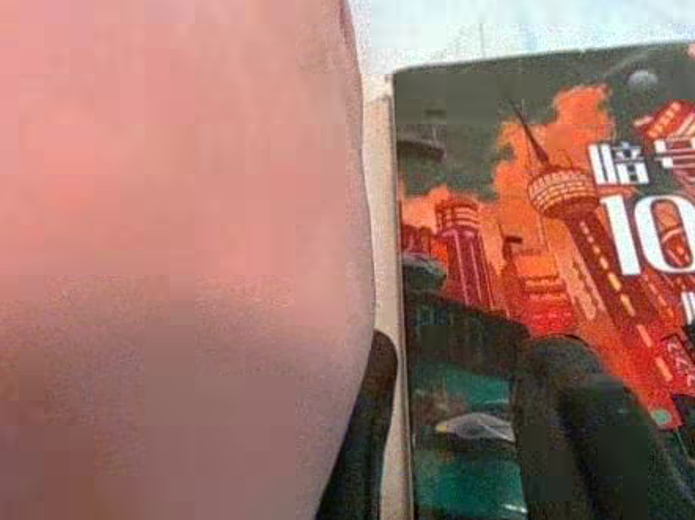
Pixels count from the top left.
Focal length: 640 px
Q: Estimate depth: point (522,223).
[A] 23.4 cm
[B] 14.7 cm
A: B
Q: How much distance lies between point (658,101) and point (353,465), point to point?
[A] 14.4 cm
[B] 26.4 cm
[C] 48.3 cm
[D] 88.2 cm
A: A
Q: Please report the distance between the lens and point (658,101).
[A] 9.8 cm
[B] 16.8 cm
[C] 5.7 cm
A: B
Q: Where along the depth axis is point (620,340), counting from the camera?
[A] 24.3 cm
[B] 12.7 cm
A: B
